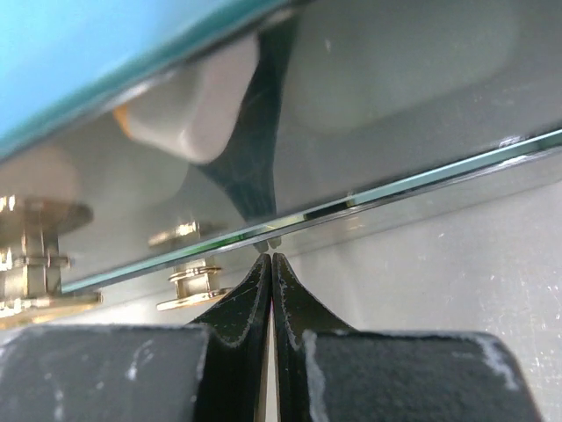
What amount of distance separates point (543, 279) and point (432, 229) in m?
0.05

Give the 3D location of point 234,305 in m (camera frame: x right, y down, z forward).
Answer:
(-0.012, 0.024, 0.089)

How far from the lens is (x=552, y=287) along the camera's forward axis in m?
0.15

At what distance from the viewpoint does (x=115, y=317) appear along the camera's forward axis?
0.23 meters

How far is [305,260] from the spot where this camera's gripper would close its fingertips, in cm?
4.2

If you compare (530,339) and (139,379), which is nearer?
(139,379)

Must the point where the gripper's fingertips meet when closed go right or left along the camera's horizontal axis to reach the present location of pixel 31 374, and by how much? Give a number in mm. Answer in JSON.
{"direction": "left", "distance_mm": 19}

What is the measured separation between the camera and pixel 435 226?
16.6cm

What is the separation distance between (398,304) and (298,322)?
0.11 meters

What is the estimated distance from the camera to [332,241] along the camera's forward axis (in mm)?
177

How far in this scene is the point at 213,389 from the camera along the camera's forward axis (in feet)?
0.11

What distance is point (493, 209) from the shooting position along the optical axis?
0.517 feet

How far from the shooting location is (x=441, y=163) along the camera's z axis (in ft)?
0.40

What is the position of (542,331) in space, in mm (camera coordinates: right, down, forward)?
(112, 51, 146)

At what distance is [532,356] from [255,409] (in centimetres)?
14.1

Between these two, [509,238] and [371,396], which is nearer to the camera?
[371,396]

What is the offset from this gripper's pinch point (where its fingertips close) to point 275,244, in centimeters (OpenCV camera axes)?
(0.1, -0.5, 2.0)

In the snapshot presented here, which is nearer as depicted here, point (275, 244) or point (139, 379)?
point (139, 379)

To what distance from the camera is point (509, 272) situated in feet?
0.50

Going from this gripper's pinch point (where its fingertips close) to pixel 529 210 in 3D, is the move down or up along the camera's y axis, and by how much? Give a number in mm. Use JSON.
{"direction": "up", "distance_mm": 22}

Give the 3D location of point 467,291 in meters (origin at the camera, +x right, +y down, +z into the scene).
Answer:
(0.086, 0.036, 0.158)

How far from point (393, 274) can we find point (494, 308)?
45 millimetres

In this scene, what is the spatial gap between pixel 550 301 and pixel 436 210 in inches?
2.36

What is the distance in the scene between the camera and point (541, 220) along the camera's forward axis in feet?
0.49
